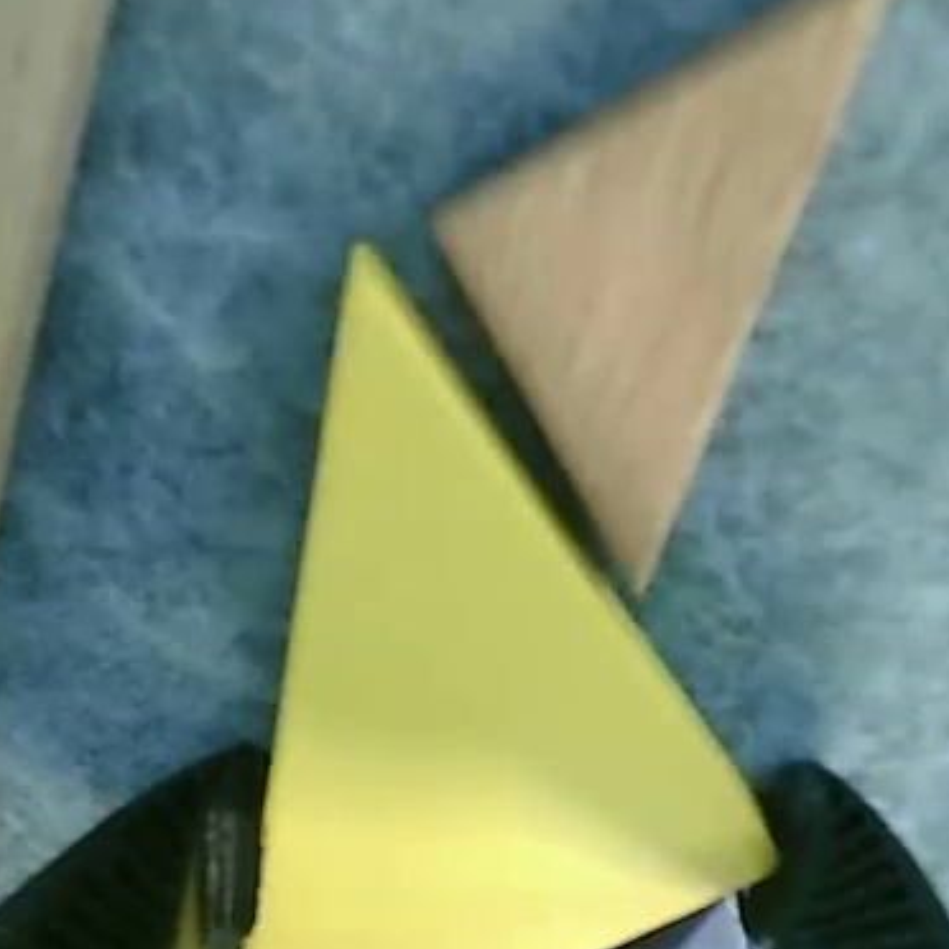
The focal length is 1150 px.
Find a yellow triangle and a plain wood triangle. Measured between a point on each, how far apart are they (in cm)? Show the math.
Yellow triangle: pixel (470, 718), depth ~ 9.8 cm
Plain wood triangle: pixel (662, 256), depth ~ 8.0 cm
Offset across the image ~ 3.6 cm
Depth offset = 9.8 - 8.0 = 1.8 cm
Straight-line distance = sqrt(offset across the image**2 + depth offset**2) = sqrt(3.6**2 + 1.8**2) = 4.0 cm
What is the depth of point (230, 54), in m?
0.083
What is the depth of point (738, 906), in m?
0.108
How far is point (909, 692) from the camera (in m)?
0.107
